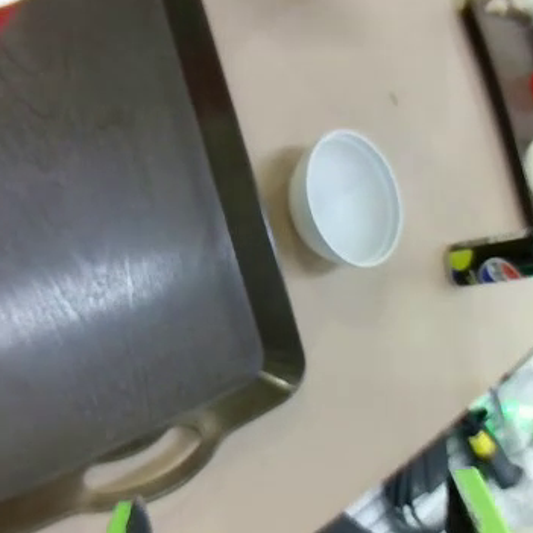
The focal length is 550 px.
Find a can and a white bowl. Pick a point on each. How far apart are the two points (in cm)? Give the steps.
Can: pixel (521, 255), depth: about 47.8 cm
White bowl: pixel (345, 199), depth: about 47.9 cm
Difference across the image: about 17.6 cm
Depth difference = 47.9 - 47.8 = 0.1 cm
Total distance = sqrt(difference across the image^2 + depth difference^2) = sqrt(17.6^2 + 0.1^2) = 17.6 cm
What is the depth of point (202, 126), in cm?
39.9
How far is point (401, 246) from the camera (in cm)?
53.4
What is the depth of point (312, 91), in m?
0.483
